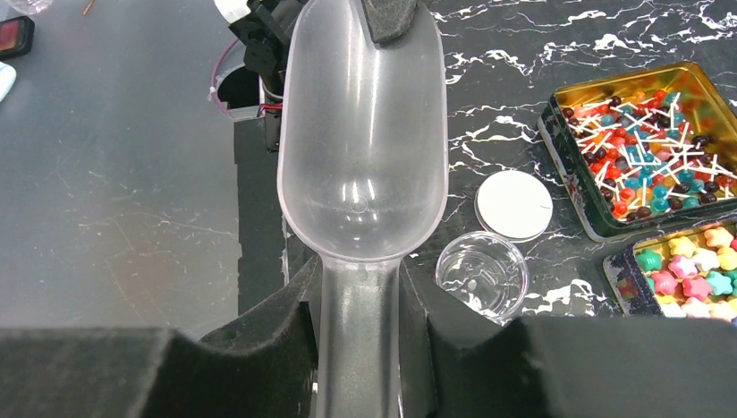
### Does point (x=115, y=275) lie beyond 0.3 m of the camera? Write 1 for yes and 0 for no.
1

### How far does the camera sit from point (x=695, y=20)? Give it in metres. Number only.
0.526

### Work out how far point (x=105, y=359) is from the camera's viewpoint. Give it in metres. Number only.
0.032

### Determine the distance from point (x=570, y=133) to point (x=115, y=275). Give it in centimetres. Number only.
53.1

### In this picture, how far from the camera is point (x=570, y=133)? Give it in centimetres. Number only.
41.2

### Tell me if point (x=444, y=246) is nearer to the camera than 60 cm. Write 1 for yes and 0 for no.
1

